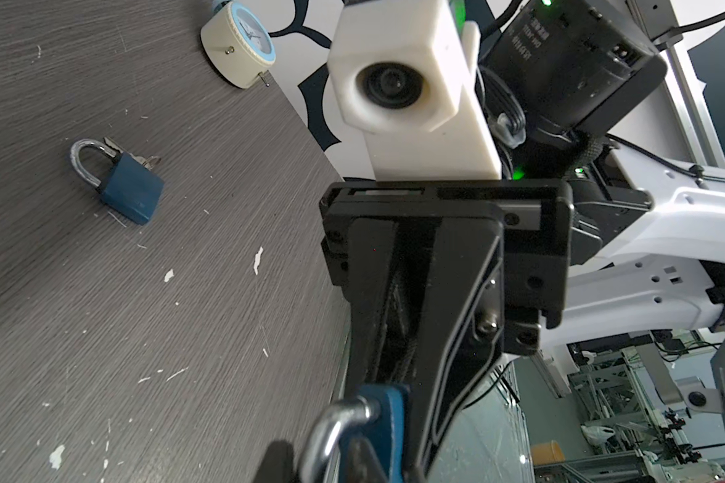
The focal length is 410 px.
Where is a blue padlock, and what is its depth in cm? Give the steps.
Pixel: (130, 193)
Edges: (104, 203), (123, 151)
Size in the image = sqrt((123 - 104)**2 + (203 - 151)**2) = 55 px
True size ~ 4.4 cm
Distance = focal length * true size / size in the image = 410 * 4.4 / 55 = 32.8 cm
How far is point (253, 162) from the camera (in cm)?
49.4
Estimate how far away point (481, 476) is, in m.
0.644
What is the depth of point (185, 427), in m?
0.296
